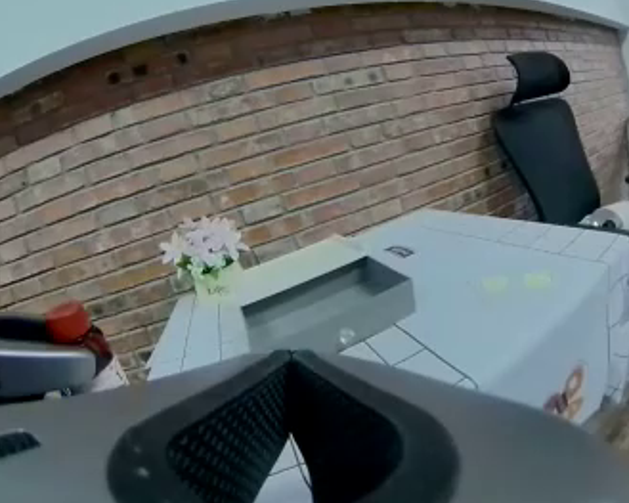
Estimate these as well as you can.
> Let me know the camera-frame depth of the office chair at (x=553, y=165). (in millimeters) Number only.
907
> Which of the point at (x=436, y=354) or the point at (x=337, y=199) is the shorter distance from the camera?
point at (x=436, y=354)
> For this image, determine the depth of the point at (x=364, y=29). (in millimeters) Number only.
755
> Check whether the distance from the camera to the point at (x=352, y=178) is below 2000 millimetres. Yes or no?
yes
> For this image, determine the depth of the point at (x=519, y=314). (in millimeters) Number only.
347
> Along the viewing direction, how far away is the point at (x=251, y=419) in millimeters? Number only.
84
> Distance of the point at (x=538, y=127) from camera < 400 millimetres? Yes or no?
no
